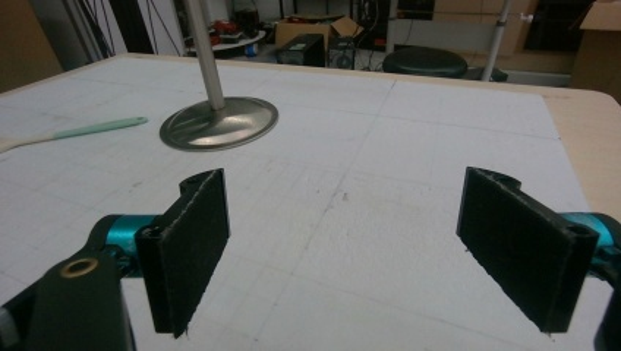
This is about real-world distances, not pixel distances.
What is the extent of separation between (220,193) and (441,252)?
17.8 centimetres

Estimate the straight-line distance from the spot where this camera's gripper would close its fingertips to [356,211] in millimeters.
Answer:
153

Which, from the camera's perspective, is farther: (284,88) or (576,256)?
(284,88)

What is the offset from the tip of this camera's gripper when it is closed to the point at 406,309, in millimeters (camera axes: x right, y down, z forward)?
(49, 74, 78)

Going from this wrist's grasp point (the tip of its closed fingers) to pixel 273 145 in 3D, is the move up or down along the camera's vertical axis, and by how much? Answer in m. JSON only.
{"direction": "up", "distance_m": 0.039}

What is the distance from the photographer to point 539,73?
2.14 meters

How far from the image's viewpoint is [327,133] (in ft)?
1.20

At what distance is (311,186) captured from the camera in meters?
0.29

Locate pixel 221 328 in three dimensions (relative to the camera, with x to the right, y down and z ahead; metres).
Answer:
(-0.052, 0.090, 0.186)

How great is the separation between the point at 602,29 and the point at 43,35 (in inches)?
111.49

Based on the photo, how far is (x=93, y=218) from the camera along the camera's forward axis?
269 millimetres

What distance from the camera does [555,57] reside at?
205.8cm

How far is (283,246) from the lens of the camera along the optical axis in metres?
0.23

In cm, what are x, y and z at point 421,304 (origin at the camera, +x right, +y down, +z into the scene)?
(6.7, 7.9, 19.2)

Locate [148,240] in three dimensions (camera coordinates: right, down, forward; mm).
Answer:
(-33, 13, 64)

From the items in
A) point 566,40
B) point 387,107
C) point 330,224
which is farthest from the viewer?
point 566,40

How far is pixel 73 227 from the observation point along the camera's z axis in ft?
0.86

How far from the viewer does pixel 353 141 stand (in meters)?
0.35

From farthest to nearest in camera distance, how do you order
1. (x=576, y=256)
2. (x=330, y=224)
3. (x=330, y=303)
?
1. (x=330, y=224)
2. (x=330, y=303)
3. (x=576, y=256)

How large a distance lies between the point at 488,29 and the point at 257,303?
2.00 metres

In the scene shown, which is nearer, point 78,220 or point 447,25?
point 78,220

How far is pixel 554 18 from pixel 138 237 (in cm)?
266.3

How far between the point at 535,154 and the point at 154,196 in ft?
1.21

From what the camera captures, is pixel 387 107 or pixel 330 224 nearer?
pixel 330 224

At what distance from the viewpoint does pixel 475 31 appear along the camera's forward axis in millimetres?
1738

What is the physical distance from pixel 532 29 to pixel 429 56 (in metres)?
1.34

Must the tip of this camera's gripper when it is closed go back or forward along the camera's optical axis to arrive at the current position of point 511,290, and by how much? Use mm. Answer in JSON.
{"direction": "back", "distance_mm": 33}
